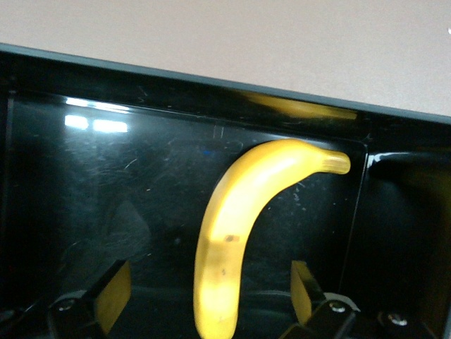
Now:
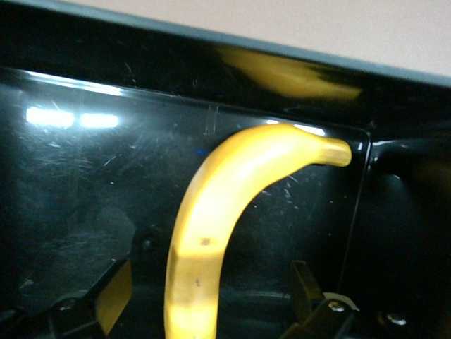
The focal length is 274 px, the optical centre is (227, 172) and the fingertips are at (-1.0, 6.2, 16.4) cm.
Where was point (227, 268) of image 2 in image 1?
[246, 261]
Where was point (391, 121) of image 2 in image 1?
[384, 137]
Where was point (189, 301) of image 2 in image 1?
[217, 287]
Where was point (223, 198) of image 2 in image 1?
[244, 202]
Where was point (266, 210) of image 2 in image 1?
[278, 211]
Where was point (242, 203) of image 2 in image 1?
[259, 206]
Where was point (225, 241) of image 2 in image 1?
[246, 238]
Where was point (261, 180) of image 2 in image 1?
[275, 187]
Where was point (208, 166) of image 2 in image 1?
[231, 175]
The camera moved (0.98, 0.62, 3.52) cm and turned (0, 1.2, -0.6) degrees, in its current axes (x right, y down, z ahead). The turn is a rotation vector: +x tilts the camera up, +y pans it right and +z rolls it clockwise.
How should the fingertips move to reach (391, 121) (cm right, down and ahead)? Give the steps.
In image 1: (384, 137)
Lens distortion: small
With the camera's turn undone = (384, 137) rotated by (0, -1.2, 0.6) degrees = (377, 139)
Shift in y = 139 - 121 = 18 px
Pixels from centre = 139 - 172 = -33 px
Depth = (focal length * move down - pixels from centre * move ahead) / shift = (274 * 0.62 - (-33) * 3.52) / 18 = (169.88 - (-116.16)) / 18 = 286.04 / 18 = 15.9 cm
Right of the camera = (x - centre x) * depth / focal length = (391 - 227) * 15.9 / 274 = 9.5 cm
Down from the camera = (y - centre y) * depth / focal length = (121 - 172) * 15.9 / 274 = -3.0 cm
From the fingertips = (right, down, depth) - fingertips = (9.5, -3.0, 15.9) - (-1.0, 6.2, 16.4) = (10.5, -9.2, -0.5) cm
If I closed now, would that point be between the fingertips? no
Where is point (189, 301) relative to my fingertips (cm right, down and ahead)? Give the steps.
In image 1: (217, 287)
Lens distortion: small
With the camera's turn undone = (217, 287) rotated by (0, -1.2, 0.6) degrees = (210, 287)
Shift in x = 210 - 189 = 21 px
Pixels from centre = 210 - 227 = -17 px
Depth = (focal length * move right - pixels from centre * move ahead) / shift = (274 * 0.98 - (-17) * 3.52) / 21 = (268.52 - (-59.84)) / 21 = 328.36 / 21 = 15.6 cm
Right of the camera = (x - centre x) * depth / focal length = (189 - 227) * 15.6 / 274 = -2.2 cm
Down from the camera = (y - centre y) * depth / focal length = (301 - 172) * 15.6 / 274 = 7.3 cm
From the fingertips = (right, down, depth) - fingertips = (-2.2, 7.3, 15.6) - (-1.0, 6.2, 16.4) = (-1.2, 1.1, -0.8) cm
If I closed now, would that point be between the fingertips? maybe
